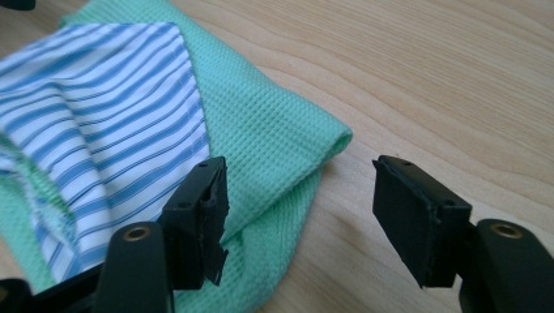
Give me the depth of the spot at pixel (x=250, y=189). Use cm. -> 9.4 centimetres
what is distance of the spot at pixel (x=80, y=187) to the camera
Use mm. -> 90 millimetres
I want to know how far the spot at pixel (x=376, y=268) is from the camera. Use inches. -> 4.5 inches
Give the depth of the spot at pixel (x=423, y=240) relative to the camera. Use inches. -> 2.7 inches
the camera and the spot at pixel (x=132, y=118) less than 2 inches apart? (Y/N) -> N
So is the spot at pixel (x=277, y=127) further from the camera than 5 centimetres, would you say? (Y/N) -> Y
